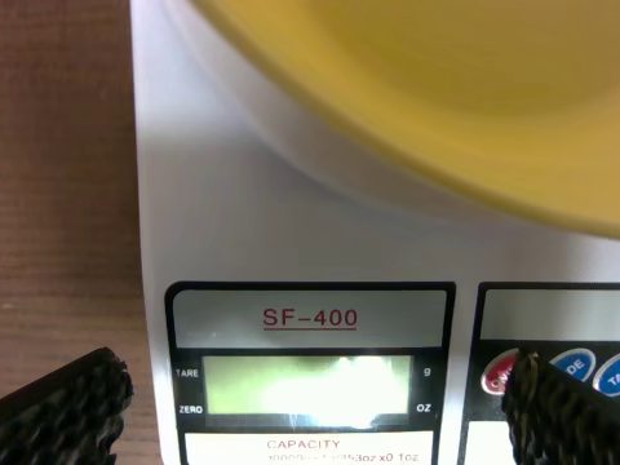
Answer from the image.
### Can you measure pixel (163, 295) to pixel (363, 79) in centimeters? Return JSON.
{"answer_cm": 6.6}

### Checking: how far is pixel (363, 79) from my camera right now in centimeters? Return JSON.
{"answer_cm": 8.6}

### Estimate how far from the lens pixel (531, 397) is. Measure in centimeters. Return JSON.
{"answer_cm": 9.1}

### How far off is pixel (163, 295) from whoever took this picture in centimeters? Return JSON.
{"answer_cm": 9.9}

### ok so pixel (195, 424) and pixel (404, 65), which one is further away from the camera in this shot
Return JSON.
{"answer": "pixel (195, 424)"}

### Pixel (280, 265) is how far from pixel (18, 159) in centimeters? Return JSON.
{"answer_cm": 8.1}

